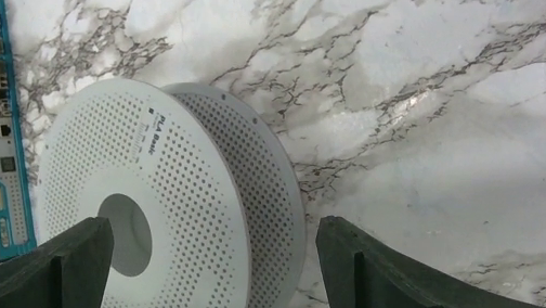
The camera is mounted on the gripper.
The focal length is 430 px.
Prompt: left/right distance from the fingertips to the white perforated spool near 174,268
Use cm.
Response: 2.7 centimetres left

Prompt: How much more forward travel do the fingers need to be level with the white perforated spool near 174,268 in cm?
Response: approximately 3.6 centimetres

